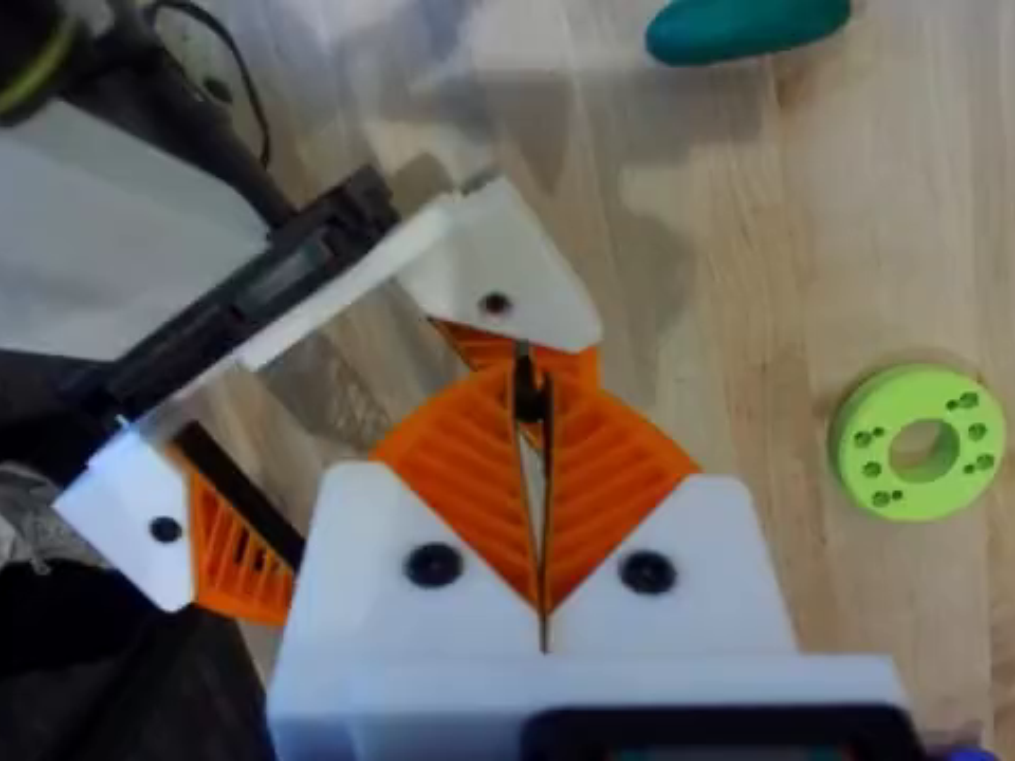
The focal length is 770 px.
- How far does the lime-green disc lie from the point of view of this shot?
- Around 402 mm.
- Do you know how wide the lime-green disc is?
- Approximately 91 mm.
